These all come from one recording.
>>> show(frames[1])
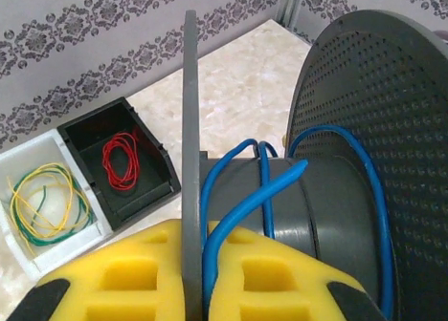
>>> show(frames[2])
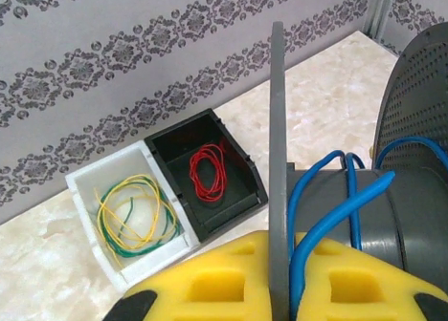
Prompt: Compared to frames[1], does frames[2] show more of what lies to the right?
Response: no

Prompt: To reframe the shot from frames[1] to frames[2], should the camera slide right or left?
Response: left

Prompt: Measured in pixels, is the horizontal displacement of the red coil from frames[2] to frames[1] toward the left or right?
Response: left

